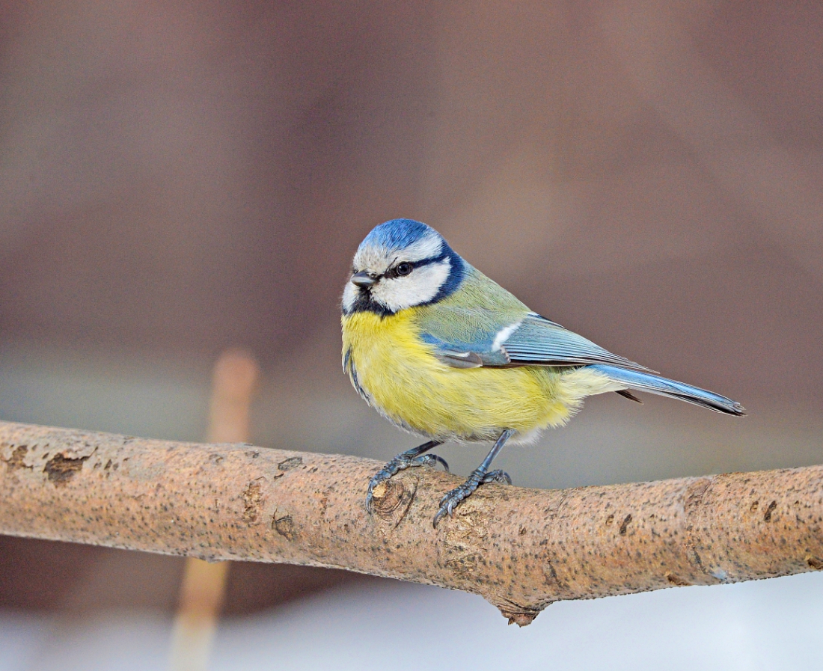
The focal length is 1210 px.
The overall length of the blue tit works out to 10.5 centimeters.
